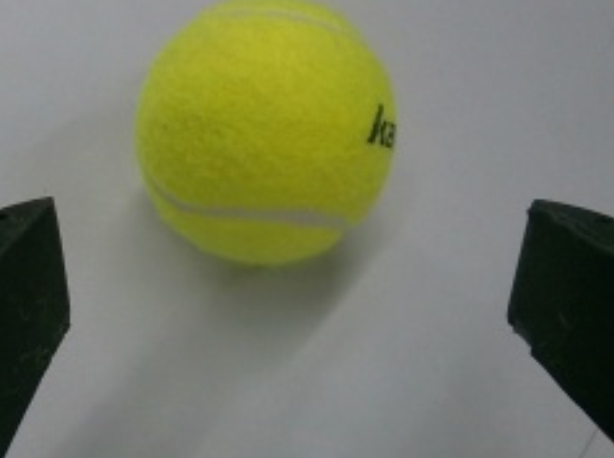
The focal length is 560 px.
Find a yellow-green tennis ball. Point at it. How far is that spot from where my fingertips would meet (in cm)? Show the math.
Where the fingertips would meet: at (278, 255), depth ≈ 10.8 cm
Yellow-green tennis ball: at (268, 102), depth ≈ 11.6 cm
Ahead = object depth − fingertip depth = 11.6 − 10.8 = 0.8 cm
Right of the fingertips ≈ -0.2 cm
Down from the fingertips ≈ -3.2 cm
Straight-line distance = √(ahead² + right² + down²) = √(0.8² + (-0.2)² + (-3.2)²) = 3.3 cm
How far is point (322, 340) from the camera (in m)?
0.16
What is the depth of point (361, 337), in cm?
16.0
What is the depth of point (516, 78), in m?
0.22
